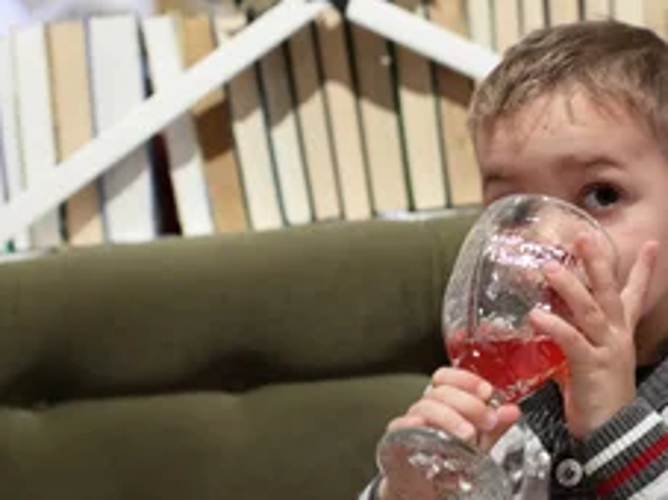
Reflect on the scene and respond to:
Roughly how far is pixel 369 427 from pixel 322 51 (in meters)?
0.59

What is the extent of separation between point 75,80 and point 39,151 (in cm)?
11

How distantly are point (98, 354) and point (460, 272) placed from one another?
96 cm

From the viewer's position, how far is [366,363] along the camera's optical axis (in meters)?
1.87

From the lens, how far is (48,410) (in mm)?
1875

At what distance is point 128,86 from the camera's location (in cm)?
208

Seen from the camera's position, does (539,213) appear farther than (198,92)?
No

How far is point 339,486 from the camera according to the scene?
1833mm

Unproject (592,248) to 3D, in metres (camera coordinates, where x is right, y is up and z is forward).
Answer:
(0.17, 0.00, 0.98)

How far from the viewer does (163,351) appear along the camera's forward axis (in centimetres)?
186

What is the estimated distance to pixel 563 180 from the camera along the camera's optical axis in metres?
1.20

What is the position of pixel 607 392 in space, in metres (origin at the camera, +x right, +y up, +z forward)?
(0.19, -0.10, 1.02)

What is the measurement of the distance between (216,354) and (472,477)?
94 cm

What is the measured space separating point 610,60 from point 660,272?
0.18 meters

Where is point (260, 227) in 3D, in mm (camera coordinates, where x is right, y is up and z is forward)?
(-101, 30, 2058)

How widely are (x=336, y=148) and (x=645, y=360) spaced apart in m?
0.89

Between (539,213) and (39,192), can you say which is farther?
(39,192)

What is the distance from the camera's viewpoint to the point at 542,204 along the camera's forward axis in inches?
39.5

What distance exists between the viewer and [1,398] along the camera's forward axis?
187cm

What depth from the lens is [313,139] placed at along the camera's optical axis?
83.3 inches

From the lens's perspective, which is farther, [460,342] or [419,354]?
[419,354]
